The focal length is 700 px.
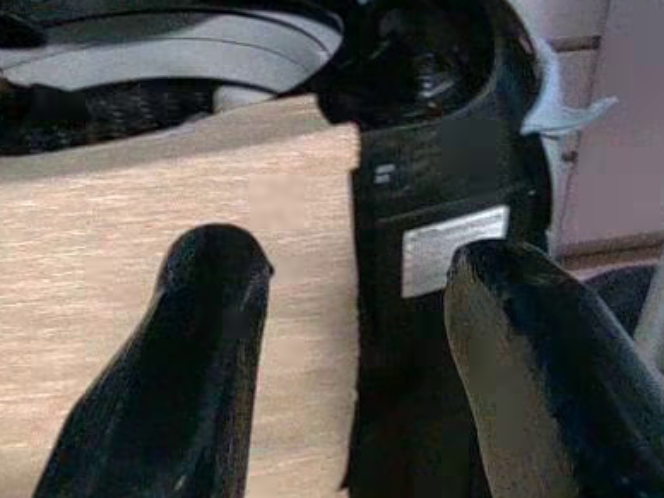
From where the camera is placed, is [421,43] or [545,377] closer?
[545,377]

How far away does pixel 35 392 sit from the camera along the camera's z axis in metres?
0.371

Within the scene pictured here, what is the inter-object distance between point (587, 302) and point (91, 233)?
0.959ft

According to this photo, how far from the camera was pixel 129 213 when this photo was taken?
1.083ft

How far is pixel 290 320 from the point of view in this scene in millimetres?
373

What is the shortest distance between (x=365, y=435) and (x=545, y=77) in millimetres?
231

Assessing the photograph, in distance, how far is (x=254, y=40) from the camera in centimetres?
71.1

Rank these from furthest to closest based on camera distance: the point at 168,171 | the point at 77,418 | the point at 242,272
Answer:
1. the point at 168,171
2. the point at 242,272
3. the point at 77,418

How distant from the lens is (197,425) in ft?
0.208

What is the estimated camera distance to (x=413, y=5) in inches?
16.79

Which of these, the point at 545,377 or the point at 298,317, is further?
the point at 298,317

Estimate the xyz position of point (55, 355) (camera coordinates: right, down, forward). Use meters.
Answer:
(-0.146, 0.056, 0.361)

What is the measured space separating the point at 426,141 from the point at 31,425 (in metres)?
0.265

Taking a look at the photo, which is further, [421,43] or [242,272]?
[421,43]

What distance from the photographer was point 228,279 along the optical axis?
0.088 meters

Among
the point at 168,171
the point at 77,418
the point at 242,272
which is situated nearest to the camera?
the point at 77,418

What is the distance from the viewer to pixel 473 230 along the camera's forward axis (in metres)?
0.364

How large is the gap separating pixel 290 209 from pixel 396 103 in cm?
8.1

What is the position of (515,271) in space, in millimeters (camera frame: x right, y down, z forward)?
(22, 3, 85)

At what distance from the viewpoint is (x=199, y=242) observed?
0.097 meters

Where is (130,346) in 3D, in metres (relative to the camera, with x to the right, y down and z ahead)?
(-0.021, 0.010, 0.072)

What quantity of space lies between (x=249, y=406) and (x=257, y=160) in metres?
0.254

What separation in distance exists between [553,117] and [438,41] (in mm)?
83
